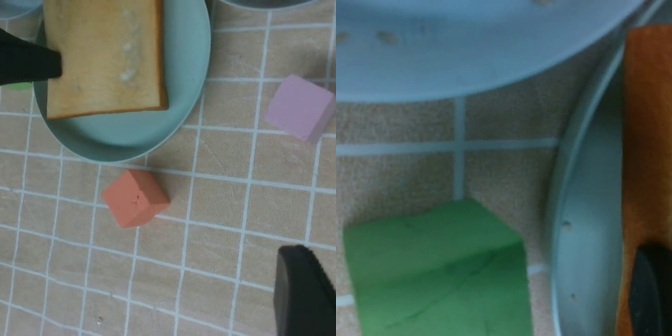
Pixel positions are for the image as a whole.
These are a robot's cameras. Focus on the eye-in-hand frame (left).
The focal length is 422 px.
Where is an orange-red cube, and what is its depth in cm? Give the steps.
Location: (135, 198)
Endpoints: (112, 213), (157, 181)
Span in the image = sqrt((157 - 112)^2 + (213 - 181)^2) = 55 px
True span: about 4.8 cm
Depth = focal length * true span / span in the image = 422 * 4.8 / 55 = 36.8 cm
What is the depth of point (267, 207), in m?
0.332
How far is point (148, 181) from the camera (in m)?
0.367
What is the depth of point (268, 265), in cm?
33.1
